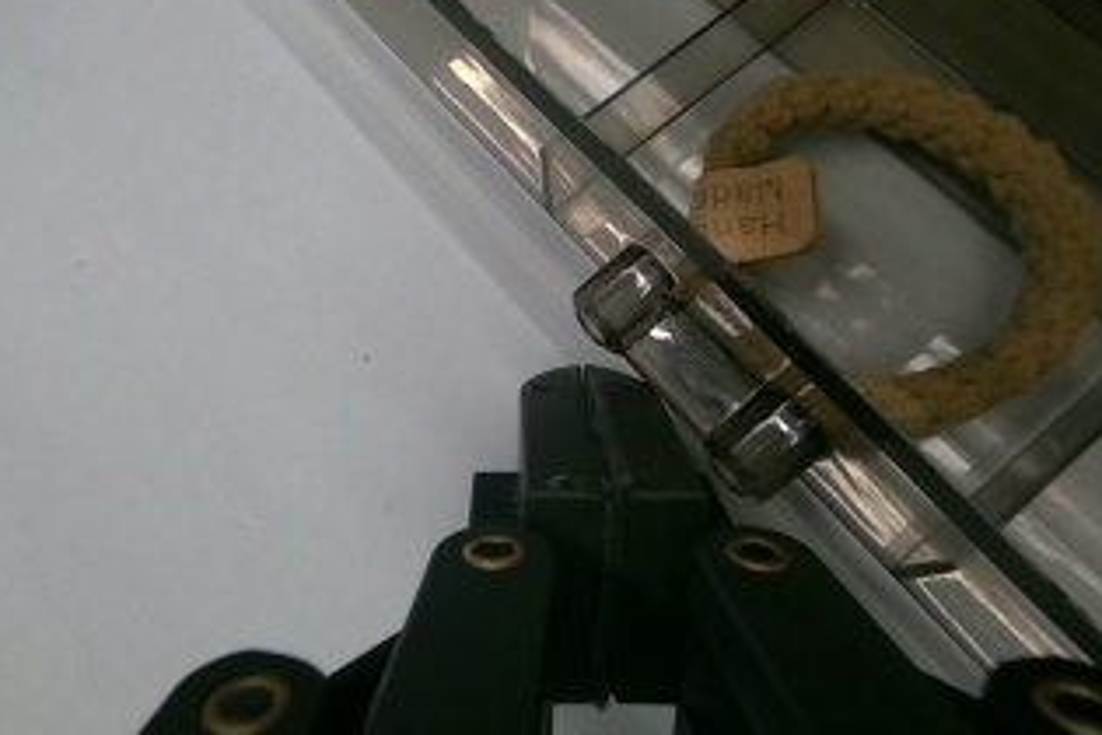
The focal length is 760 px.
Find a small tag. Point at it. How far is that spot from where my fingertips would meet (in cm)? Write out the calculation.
Where the fingertips would meet: at (562, 415), depth ≈ 11.2 cm
Small tag: at (753, 201), depth ≈ 9.3 cm
Ahead = object depth − fingertip depth = 9.3 − 11.2 = -1.9 cm
Right of the fingertips ≈ 2.2 cm
Down from the fingertips ≈ -2.7 cm
Total distance = √(ahead² + right² + down²) = √((-1.9)² + 2.2² + (-2.7)²) = 4.0 cm
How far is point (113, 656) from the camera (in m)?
0.112
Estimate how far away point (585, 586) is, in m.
0.070
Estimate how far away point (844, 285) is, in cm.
11.5
